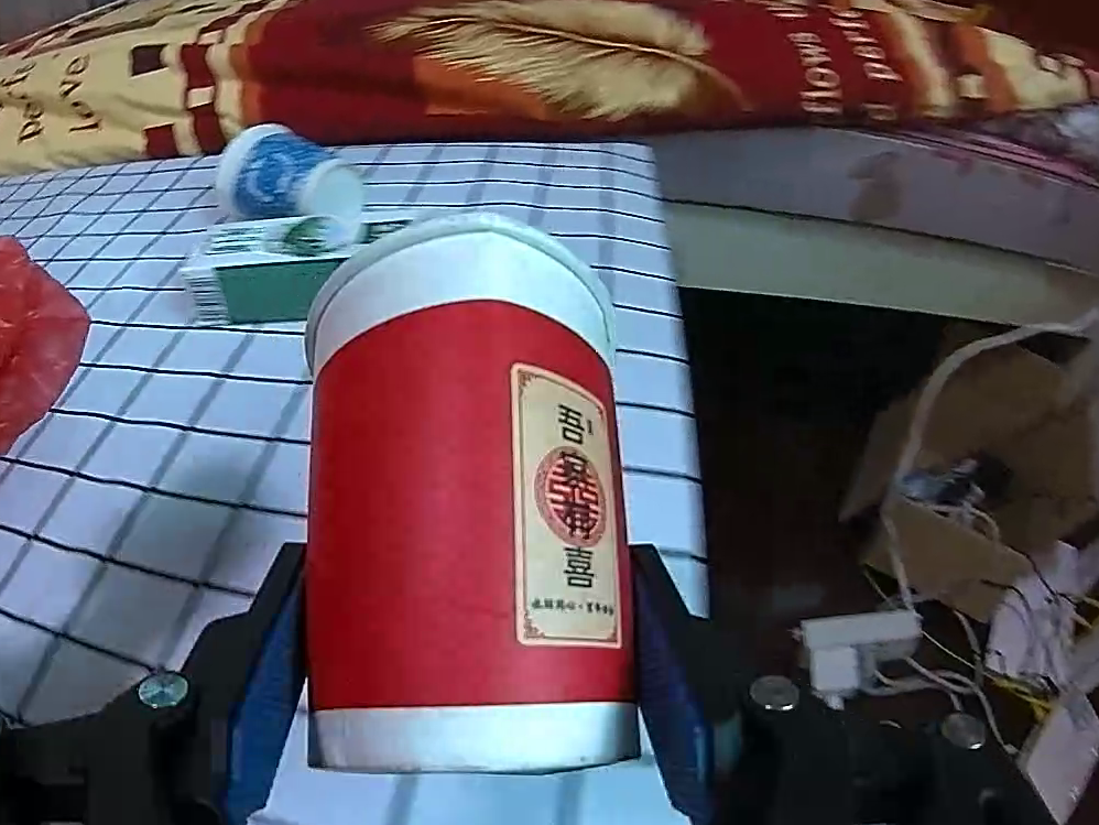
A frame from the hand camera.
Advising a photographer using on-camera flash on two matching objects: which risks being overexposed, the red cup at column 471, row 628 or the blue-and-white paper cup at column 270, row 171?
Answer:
The red cup.
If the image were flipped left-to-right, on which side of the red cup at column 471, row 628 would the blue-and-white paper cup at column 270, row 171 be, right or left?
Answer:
Right.
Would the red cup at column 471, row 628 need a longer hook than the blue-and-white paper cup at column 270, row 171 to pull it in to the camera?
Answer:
No.
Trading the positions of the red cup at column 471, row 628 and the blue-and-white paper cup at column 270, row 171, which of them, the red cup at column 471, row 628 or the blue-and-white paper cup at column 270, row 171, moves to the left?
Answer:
The red cup.
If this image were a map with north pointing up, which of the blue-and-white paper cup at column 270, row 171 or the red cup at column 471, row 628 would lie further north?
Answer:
The blue-and-white paper cup.
